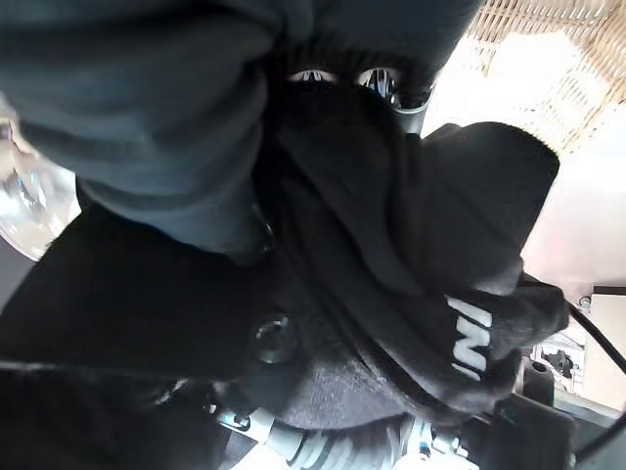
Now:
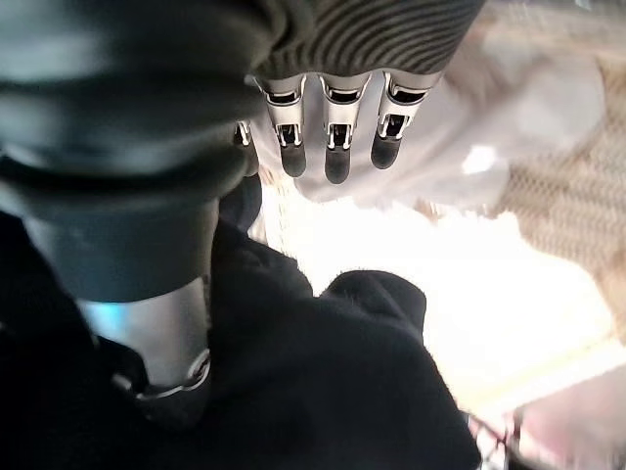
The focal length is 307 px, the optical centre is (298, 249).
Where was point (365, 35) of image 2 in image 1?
moved
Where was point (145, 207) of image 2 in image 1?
moved
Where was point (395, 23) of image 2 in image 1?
moved
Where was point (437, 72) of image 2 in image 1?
moved
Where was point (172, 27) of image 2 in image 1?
on the gripper
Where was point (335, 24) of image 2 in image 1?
moved
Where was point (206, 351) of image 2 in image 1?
on the gripper
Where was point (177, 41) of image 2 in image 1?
on the gripper
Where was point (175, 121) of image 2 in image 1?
on the gripper
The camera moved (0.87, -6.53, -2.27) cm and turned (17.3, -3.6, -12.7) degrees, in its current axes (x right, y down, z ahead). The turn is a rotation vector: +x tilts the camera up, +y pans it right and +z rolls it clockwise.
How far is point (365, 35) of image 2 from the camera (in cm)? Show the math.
In image 1: it moved, so can't triangulate
Depth ≈ 7.0 cm
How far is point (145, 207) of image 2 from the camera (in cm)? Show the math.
In image 1: it moved, so can't triangulate
Depth ≈ 5.3 cm
